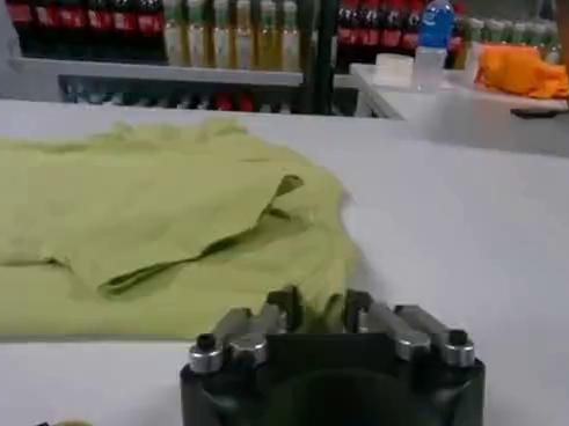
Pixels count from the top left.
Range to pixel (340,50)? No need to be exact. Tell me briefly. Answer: Depth: 1209 millimetres.
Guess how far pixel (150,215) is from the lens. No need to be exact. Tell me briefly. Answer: It's about 286 millimetres away.
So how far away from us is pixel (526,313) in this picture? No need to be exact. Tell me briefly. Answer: Depth: 216 millimetres.
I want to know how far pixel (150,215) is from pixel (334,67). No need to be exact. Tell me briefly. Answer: About 1047 millimetres apart.
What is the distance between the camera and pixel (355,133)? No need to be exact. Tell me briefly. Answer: 462 millimetres or so.
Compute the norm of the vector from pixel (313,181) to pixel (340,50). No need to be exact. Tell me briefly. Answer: About 1003 millimetres.
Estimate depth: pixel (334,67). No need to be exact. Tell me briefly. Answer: It's about 1194 millimetres away.
